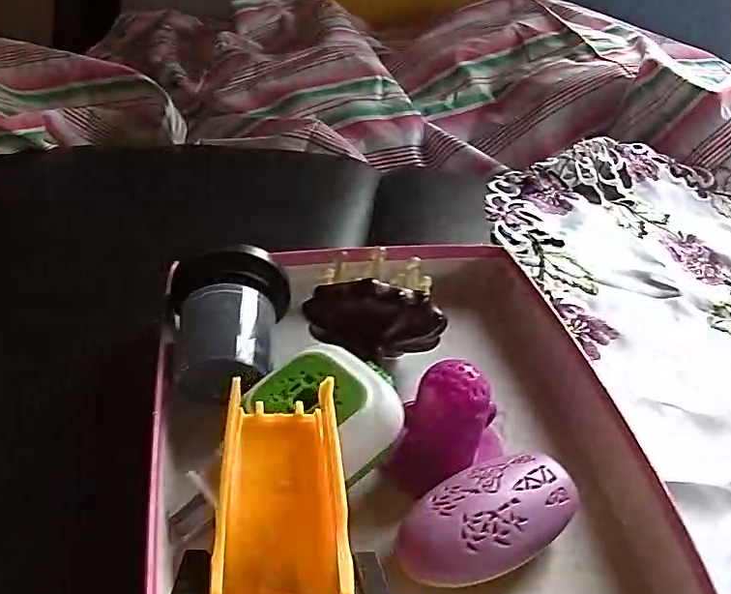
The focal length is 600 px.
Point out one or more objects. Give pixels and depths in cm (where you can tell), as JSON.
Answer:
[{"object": "striped sheet", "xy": [331, 75], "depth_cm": 66.8}, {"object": "grey cup", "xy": [224, 332], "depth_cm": 23.9}, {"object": "green-and-white case", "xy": [340, 409]}, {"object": "pink-rimmed tray", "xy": [643, 478], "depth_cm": 21.1}, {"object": "dark flower-shaped dish", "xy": [376, 314], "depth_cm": 24.6}, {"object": "lilac oval case", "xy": [490, 518], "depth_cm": 18.7}]

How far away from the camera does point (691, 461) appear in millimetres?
260

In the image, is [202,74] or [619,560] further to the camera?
[202,74]

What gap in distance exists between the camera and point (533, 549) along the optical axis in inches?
7.33

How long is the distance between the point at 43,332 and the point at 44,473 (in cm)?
10.7

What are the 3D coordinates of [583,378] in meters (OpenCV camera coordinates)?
(0.101, 0.034, 0.259)

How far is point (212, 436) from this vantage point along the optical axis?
0.241 m

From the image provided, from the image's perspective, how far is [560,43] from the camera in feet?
2.362

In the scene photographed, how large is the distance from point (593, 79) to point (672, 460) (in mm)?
541

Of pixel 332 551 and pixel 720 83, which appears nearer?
pixel 332 551

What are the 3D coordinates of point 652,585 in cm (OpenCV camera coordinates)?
(11.7, 10.5, 19.4)

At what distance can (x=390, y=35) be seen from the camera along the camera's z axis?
0.843m

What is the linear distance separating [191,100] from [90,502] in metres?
0.588

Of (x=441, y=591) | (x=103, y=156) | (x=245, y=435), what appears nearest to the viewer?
(x=245, y=435)

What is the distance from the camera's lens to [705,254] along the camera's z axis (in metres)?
0.450

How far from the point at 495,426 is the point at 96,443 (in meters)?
0.180

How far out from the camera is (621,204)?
49.3 centimetres

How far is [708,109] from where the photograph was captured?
578 millimetres
